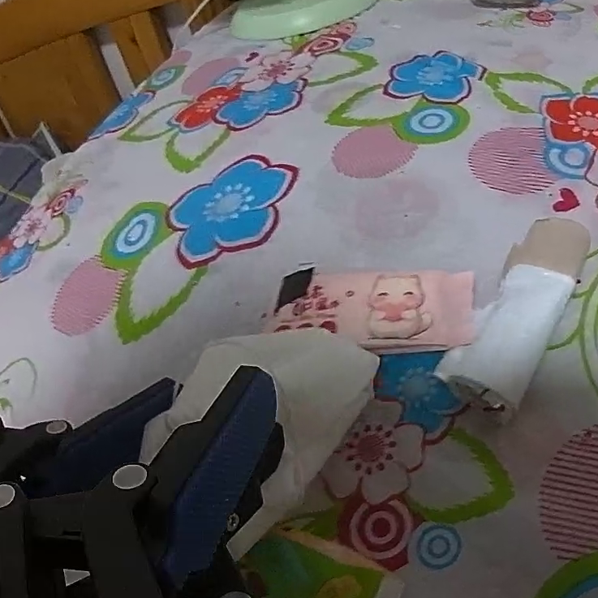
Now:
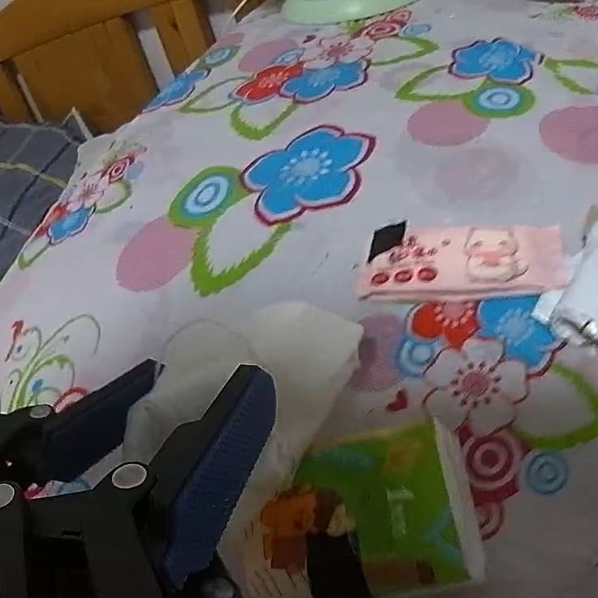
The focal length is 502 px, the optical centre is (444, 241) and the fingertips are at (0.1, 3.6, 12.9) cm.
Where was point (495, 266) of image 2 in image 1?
[397, 321]
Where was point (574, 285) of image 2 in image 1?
[479, 342]
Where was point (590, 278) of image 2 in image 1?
[497, 335]
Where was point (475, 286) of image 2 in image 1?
[376, 342]
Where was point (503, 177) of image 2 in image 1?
[422, 213]
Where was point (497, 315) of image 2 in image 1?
[398, 373]
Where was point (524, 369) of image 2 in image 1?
[421, 435]
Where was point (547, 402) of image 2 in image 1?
[443, 471]
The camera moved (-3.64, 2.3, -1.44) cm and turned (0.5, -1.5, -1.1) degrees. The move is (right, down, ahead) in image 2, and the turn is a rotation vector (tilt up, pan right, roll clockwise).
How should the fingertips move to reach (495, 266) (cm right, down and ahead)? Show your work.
In image 1: (397, 321)
Lens distortion: small
Corrected for the turn = (397, 321) rotated by (-0.5, 1.5, 1.1) degrees = (409, 325)
Shift in x = 409 - 495 = -86 px
Pixels from centre = 409 - 444 = -35 px
Depth = (focal length * move right - pixels from centre * move ahead) / shift = (502 * (-3.64) - (-35) * (-1.44)) / (-86) = (-1827.28 - 50.4) / (-86) = -1877.68 / (-86) = 21.8 cm
Right of the camera = (x - centre x) * depth / focal length = (495 - 444) * 21.8 / 502 = 2.2 cm
Down from the camera = (y - centre y) * depth / focal length = (266 - 241) * 21.8 / 502 = 1.1 cm
From the fingertips = (right, down, depth) - fingertips = (2.2, 1.1, 21.8) - (0.1, 3.6, 12.9) = (2.1, -2.5, 8.9) cm
Is that point where the fingertips would close? no
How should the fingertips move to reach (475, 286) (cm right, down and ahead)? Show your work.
In image 1: (376, 342)
Lens distortion: small
Corrected for the turn = (376, 342) rotated by (-0.5, 1.5, 1.1) degrees = (387, 345)
Shift in x = 387 - 475 = -88 px
Pixels from centre = 387 - 444 = -57 px
Depth = (focal length * move right - pixels from centre * move ahead) / shift = (502 * (-3.64) - (-57) * (-1.44)) / (-88) = (-1827.28 - 82.08) / (-88) = -1909.36 / (-88) = 21.7 cm
Right of the camera = (x - centre x) * depth / focal length = (475 - 444) * 21.7 / 502 = 1.3 cm
Down from the camera = (y - centre y) * depth / focal length = (286 - 241) * 21.7 / 502 = 1.9 cm
From the fingertips = (right, down, depth) - fingertips = (1.3, 1.9, 21.7) - (0.1, 3.6, 12.9) = (1.2, -1.7, 8.8) cm
Is that point where the fingertips would close? no
